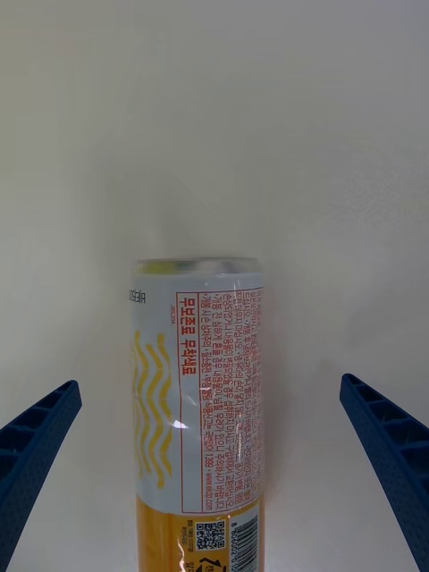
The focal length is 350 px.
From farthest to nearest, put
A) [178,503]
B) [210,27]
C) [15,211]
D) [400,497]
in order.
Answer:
[15,211] > [210,27] > [178,503] > [400,497]

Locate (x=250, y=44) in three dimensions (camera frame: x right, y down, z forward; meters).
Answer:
(0.016, -0.103, 0.147)

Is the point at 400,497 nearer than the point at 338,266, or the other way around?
the point at 400,497

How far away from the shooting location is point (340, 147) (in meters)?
0.145

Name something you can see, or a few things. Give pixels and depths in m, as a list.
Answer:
- can (199, 420): 0.119 m

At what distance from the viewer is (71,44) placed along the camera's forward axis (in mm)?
160

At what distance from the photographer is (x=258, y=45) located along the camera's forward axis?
14.7cm

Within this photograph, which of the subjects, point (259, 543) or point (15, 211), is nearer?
point (259, 543)

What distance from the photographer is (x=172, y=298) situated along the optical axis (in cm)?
11.4

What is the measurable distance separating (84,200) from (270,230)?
3.51 inches

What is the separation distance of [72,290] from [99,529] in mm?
127

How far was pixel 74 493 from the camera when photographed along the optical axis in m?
0.184

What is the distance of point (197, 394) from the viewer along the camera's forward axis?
0.118m

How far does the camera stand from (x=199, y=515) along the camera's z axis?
4.77 inches

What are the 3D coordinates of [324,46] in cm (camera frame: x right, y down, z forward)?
(4.6, -9.9, 14.2)

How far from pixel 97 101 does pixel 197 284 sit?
10.9cm

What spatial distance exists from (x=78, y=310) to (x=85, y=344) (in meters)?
0.017

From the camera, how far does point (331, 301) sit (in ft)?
0.495
